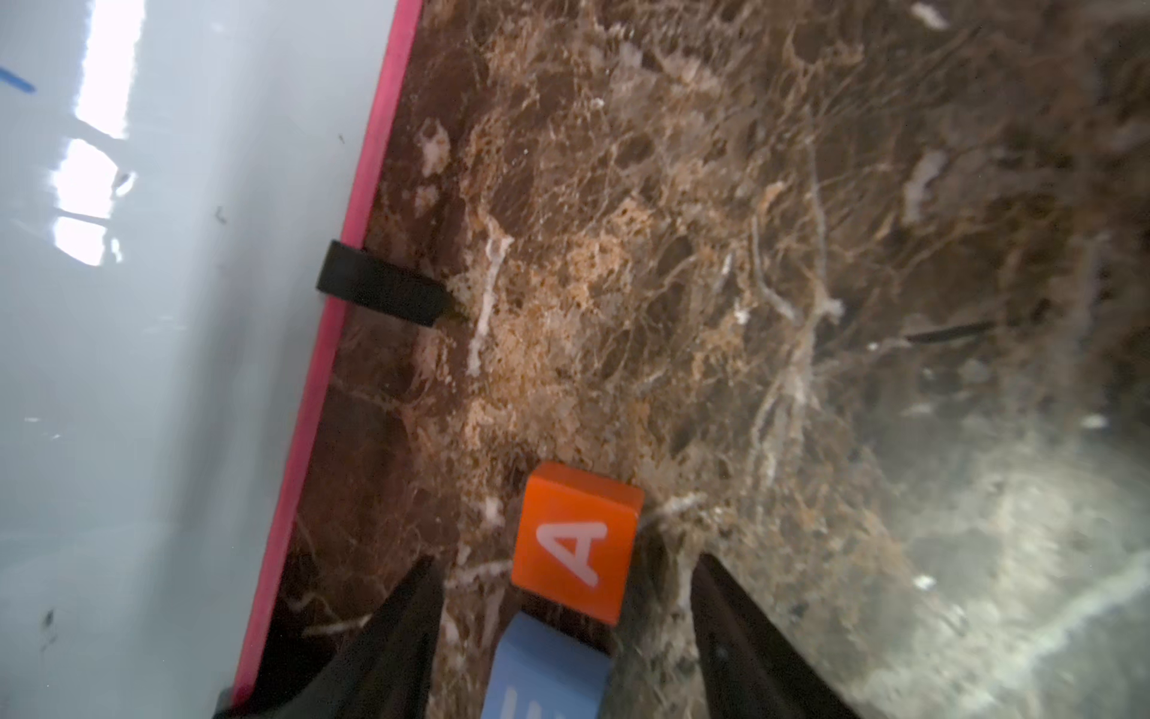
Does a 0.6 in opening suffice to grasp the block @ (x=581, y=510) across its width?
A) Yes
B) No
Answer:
B) No
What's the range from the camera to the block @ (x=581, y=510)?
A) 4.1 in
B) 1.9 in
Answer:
A) 4.1 in
